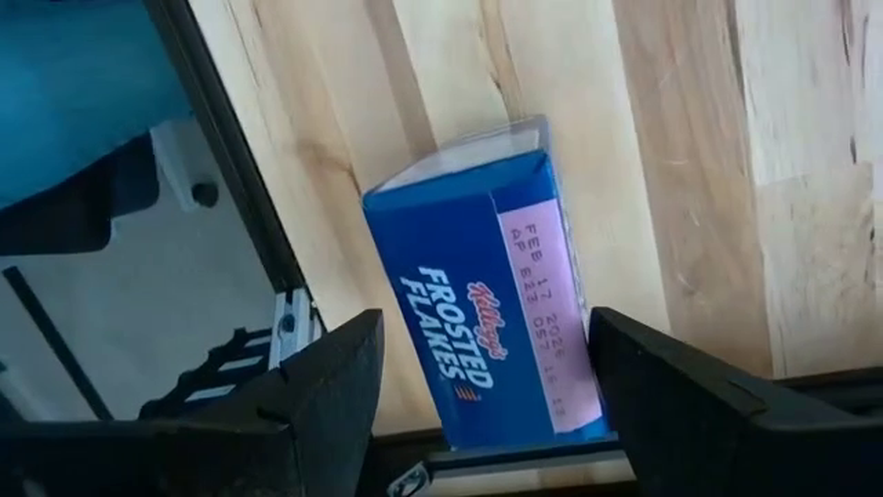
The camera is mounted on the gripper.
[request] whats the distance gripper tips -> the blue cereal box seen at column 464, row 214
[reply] 0.031 metres
